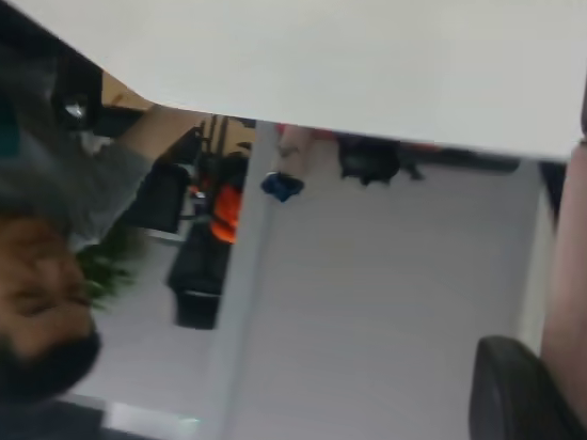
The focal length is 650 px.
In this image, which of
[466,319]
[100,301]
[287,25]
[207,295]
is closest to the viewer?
[287,25]

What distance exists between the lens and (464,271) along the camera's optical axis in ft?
4.885

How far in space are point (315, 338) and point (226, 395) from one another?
264mm

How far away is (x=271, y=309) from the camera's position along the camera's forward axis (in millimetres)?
1593

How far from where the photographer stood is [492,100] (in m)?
0.471

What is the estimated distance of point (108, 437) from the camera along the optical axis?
209.94 inches

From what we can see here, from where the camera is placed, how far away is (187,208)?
3.588m

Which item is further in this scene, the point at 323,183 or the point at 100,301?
the point at 100,301

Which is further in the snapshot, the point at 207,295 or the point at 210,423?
the point at 207,295

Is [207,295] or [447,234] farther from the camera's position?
[207,295]

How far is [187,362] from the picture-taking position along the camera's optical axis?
18.050 feet

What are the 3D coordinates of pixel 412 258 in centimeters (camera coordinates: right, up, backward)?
(27.8, -9.1, -152.2)

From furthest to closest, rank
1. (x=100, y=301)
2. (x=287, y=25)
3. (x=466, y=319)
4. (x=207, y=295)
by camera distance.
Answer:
(x=100, y=301)
(x=207, y=295)
(x=466, y=319)
(x=287, y=25)

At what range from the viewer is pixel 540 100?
45.3 cm

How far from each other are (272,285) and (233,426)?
1.166 feet

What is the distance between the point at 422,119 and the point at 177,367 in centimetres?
527.4

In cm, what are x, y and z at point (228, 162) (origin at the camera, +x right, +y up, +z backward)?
(-35.3, 31.3, -359.3)

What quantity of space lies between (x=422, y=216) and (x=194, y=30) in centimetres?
115.3

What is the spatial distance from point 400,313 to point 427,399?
0.204m

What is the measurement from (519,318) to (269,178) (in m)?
0.650

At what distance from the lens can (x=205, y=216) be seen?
357.7cm

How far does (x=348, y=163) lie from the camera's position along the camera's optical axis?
1.460 meters

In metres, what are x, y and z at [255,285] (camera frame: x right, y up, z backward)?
(-0.094, -0.162, -1.609)
